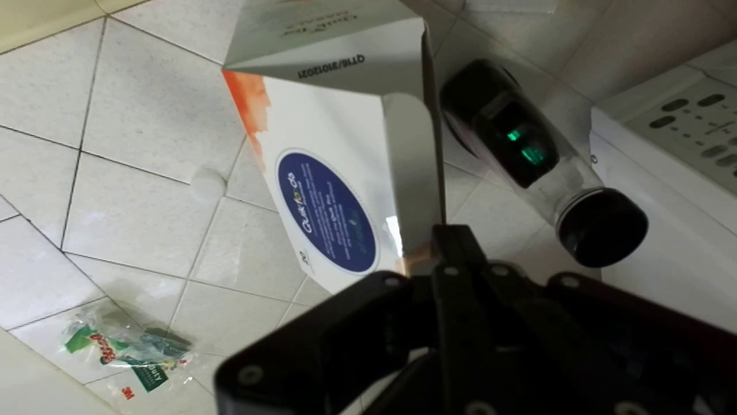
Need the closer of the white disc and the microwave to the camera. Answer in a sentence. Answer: For the white disc versus the microwave, closer to the camera is the microwave.
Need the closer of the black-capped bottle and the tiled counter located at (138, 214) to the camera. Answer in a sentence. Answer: For the black-capped bottle versus the tiled counter, closer to the camera is the black-capped bottle.
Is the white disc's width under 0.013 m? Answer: No
